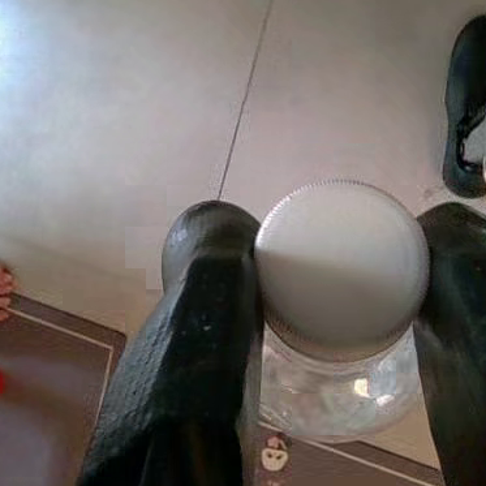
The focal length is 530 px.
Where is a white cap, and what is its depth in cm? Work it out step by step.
Position in the image: (339, 250)
Endpoints: (328, 183), (360, 357)
Size in the image = √((360 - 328)² + (357 - 183)²) = 177 px
Physical size ≈ 2.8 cm
Depth = focal length × physical size / size in the image = 530 × 2.8 / 177 = 8.4 cm
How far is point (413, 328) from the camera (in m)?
0.094
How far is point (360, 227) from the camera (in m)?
0.085
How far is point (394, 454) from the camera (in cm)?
73.7
